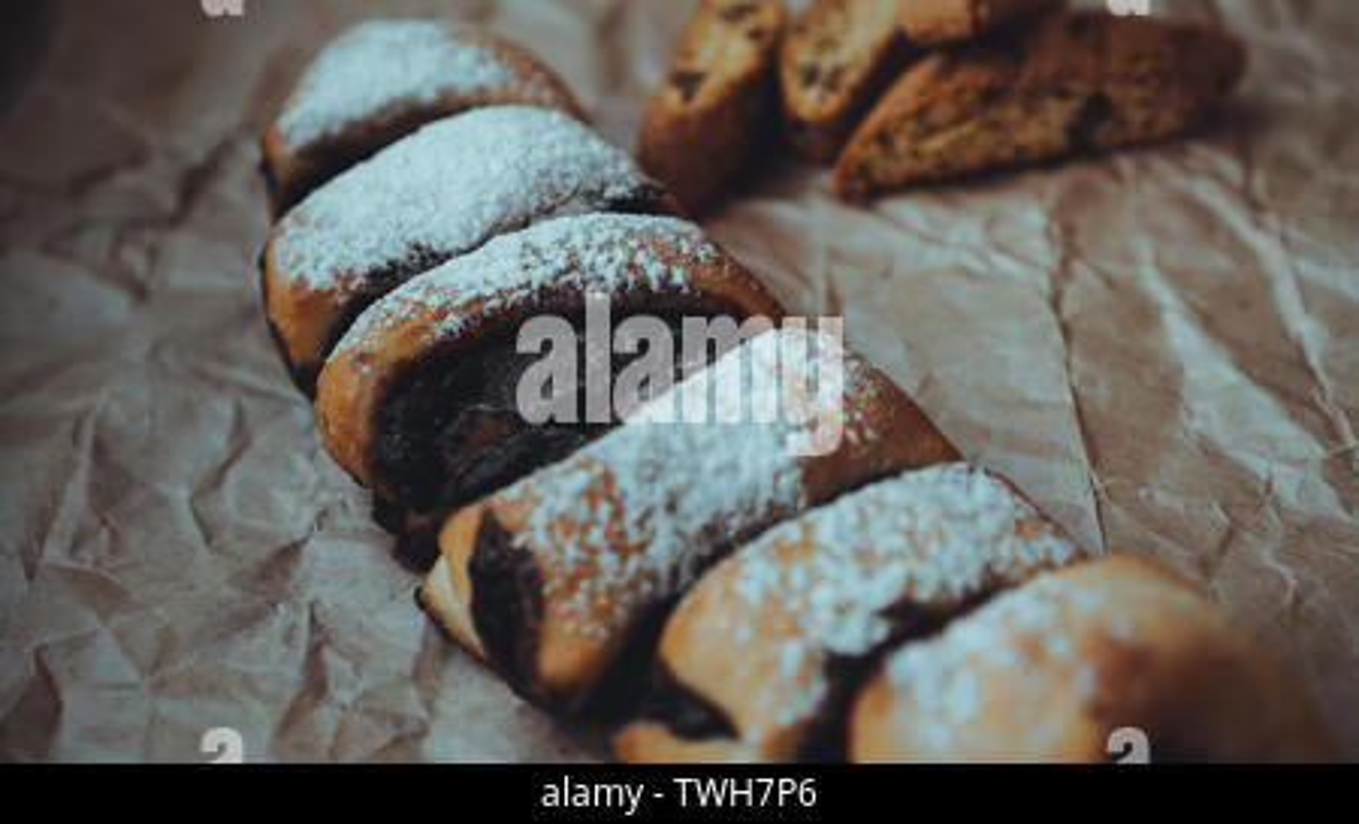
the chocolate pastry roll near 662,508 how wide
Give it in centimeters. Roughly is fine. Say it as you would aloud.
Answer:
three centimetres
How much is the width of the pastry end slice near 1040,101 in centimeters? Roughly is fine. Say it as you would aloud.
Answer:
three centimetres
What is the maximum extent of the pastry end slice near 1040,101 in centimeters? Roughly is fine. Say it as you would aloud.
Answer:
nine centimetres
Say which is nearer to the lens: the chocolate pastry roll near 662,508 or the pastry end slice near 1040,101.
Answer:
the chocolate pastry roll
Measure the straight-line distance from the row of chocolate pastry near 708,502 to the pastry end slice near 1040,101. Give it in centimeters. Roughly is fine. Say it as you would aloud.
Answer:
fifteen centimetres
